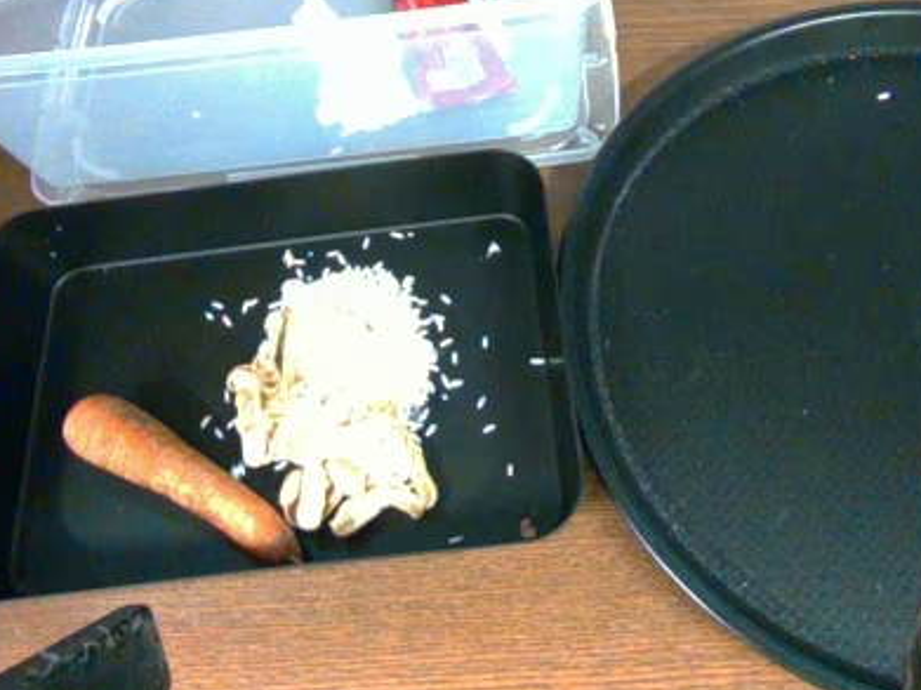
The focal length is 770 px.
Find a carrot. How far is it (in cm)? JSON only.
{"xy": [118, 439], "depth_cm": 32.7}
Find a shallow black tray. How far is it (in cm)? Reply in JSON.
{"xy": [102, 276], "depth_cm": 39.2}
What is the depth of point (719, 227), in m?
0.381
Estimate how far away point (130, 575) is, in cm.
33.3
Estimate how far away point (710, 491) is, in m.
0.332
